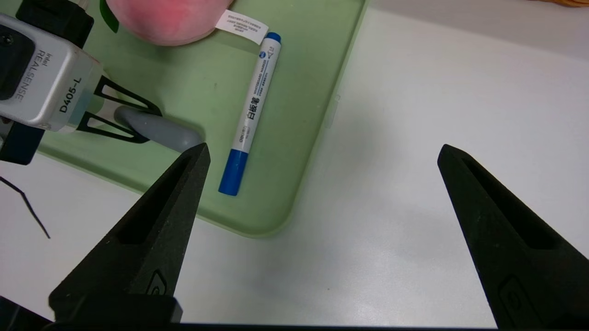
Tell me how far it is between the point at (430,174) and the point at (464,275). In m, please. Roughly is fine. 0.08 metres
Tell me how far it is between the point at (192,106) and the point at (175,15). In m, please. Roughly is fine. 0.08 metres
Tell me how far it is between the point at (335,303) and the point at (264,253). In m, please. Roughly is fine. 0.07 metres
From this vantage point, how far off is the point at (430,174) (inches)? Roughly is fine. 10 inches
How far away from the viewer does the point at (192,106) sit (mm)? 276 millimetres
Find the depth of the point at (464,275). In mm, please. 234 millimetres
